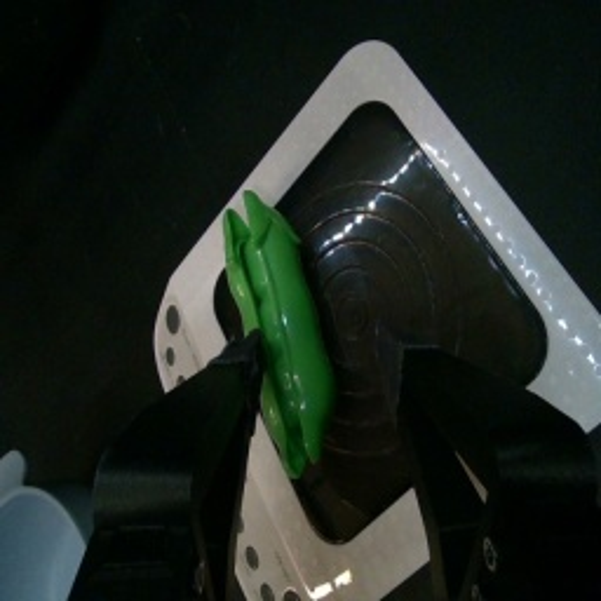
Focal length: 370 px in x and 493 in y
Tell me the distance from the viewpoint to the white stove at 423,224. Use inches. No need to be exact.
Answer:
6in
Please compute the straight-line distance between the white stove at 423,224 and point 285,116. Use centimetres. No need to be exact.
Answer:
9cm
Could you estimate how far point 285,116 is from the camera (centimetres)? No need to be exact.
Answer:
19cm
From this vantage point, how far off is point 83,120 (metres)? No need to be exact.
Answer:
0.26m
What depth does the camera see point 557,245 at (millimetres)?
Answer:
142mm
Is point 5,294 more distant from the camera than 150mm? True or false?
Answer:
True
